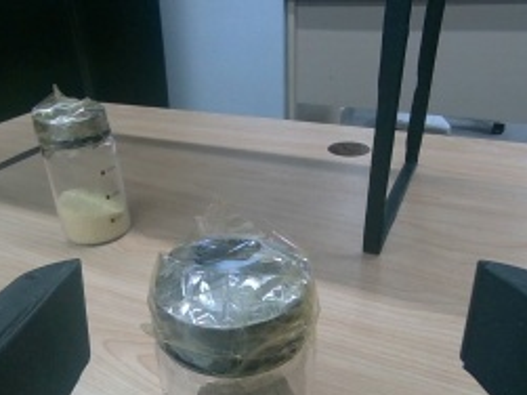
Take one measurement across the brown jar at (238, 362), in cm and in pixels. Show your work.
True size ~ 6.1 cm
Opposite edges: (158, 362), (311, 362)
Size in pixels = 311 - 158 = 153 px
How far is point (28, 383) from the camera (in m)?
0.072
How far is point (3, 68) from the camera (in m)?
1.227
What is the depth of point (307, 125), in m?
0.765
